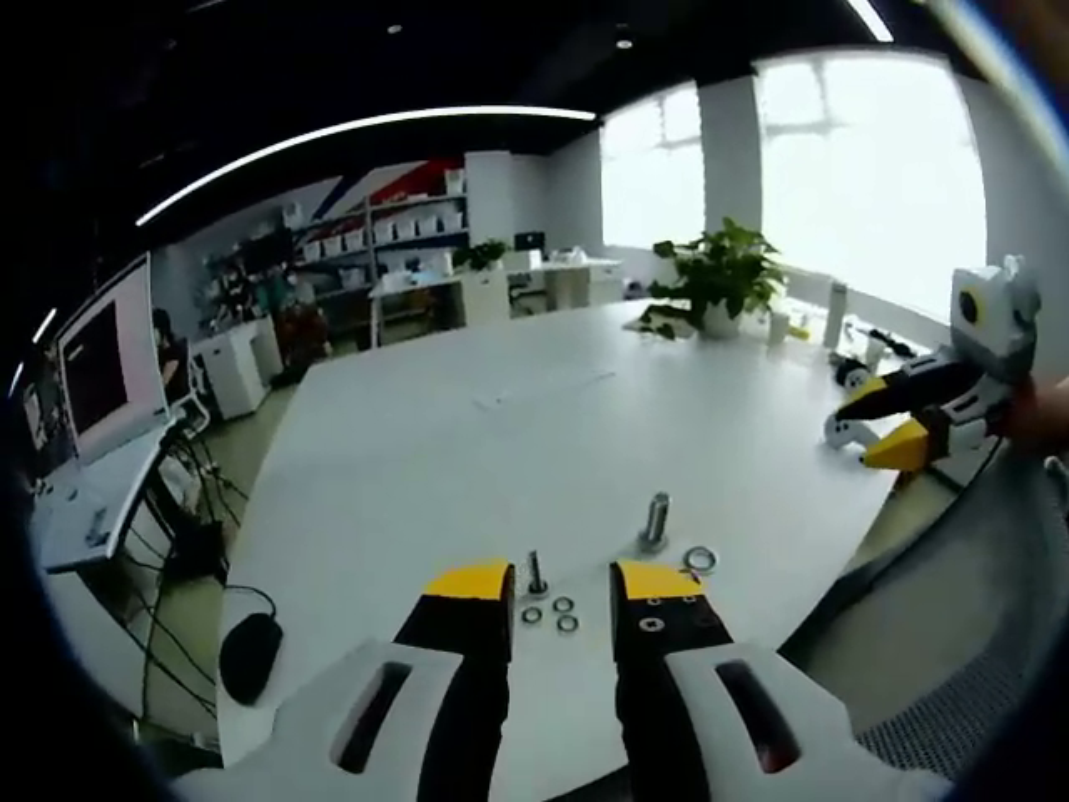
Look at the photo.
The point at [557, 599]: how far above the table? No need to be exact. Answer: 0 millimetres
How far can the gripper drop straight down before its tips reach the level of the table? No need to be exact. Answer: 194 millimetres
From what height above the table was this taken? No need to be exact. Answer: 296 millimetres
